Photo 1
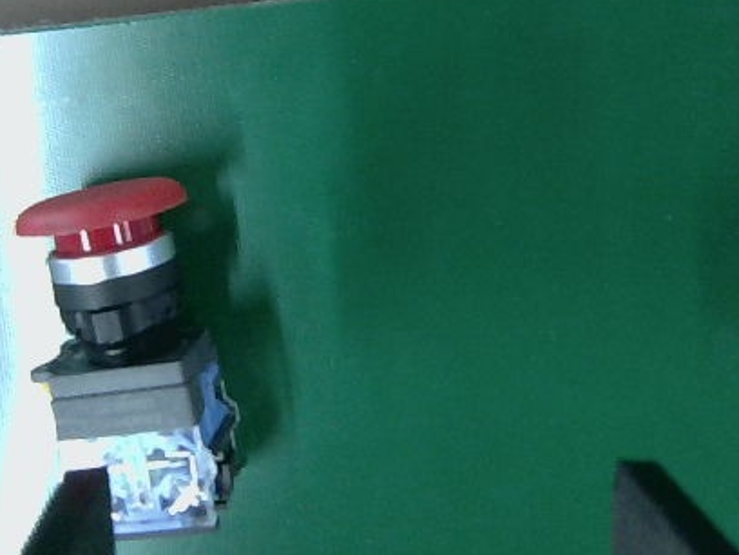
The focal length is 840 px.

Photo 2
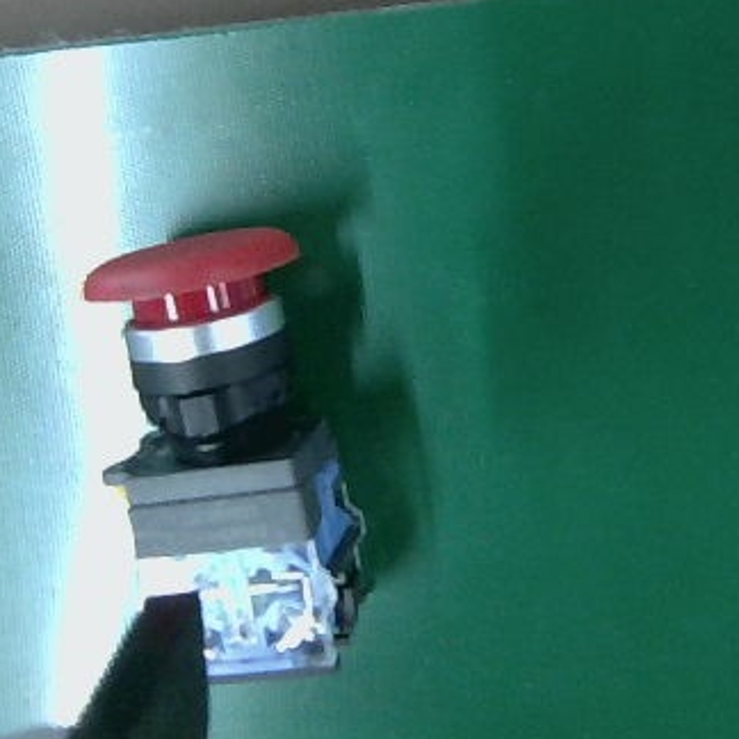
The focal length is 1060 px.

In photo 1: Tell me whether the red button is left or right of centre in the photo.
Left.
